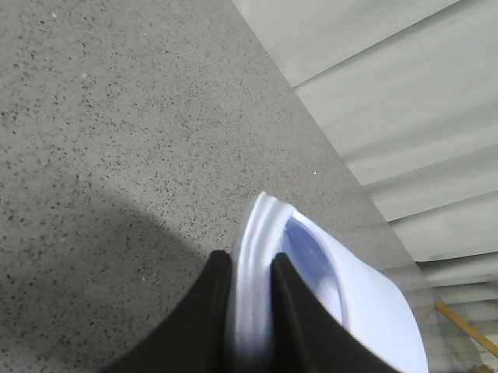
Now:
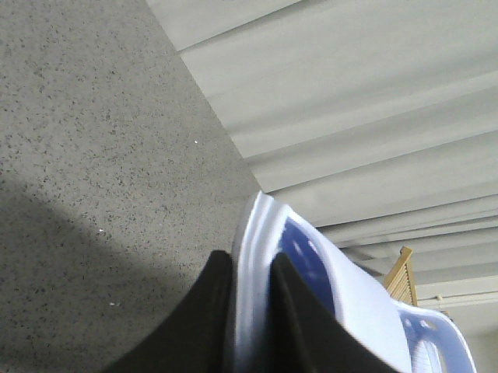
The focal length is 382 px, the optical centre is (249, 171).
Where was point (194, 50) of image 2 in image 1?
[309, 84]
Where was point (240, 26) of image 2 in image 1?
[354, 55]
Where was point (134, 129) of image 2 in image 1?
[260, 166]
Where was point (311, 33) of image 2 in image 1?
[433, 52]
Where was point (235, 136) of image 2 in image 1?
[352, 164]
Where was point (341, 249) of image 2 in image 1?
[481, 283]
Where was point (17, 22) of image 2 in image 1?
[167, 83]
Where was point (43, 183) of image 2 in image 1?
[193, 221]
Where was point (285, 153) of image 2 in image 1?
[408, 178]
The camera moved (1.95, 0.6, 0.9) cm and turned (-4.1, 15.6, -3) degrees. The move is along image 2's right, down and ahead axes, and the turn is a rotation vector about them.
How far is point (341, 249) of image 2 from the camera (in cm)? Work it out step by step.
Same point in image 1: (481, 283)
Lens distortion: small
Corrected for the turn = (481, 283) rotated by (4.1, -15.6, 3) degrees = (349, 251)
Shift in x = 349 - 341 = 8 px, too small to triangulate
Estimated depth: about 106.4 cm
